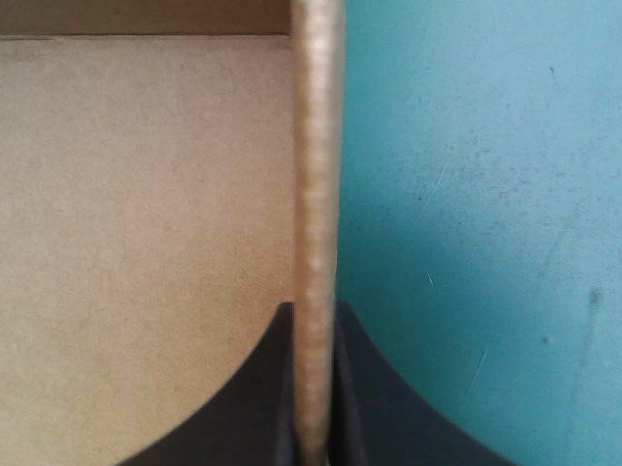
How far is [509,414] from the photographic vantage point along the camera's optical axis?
303 millimetres

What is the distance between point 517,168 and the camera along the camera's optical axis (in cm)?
31.6

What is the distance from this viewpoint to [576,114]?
1.006ft

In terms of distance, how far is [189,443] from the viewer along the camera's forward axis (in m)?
0.065

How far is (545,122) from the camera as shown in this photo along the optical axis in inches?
12.32

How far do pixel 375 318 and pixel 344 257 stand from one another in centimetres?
4.8

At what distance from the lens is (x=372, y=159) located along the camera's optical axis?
353 mm

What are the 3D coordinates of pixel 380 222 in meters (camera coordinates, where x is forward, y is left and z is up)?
(0.345, -0.050, 0.007)

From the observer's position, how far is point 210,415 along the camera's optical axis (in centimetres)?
7.4

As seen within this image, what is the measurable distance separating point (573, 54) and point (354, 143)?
0.153m

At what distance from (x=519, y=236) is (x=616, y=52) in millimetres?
130

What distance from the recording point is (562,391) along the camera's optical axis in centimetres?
29.4

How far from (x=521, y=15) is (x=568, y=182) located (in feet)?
0.393

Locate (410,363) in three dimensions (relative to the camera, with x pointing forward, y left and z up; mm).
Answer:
(327, -66, -87)

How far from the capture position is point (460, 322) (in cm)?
31.9

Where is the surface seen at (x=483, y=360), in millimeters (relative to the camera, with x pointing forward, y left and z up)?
(311, -109, -80)

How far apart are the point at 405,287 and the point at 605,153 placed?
14.9 cm

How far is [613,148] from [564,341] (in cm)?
12.1
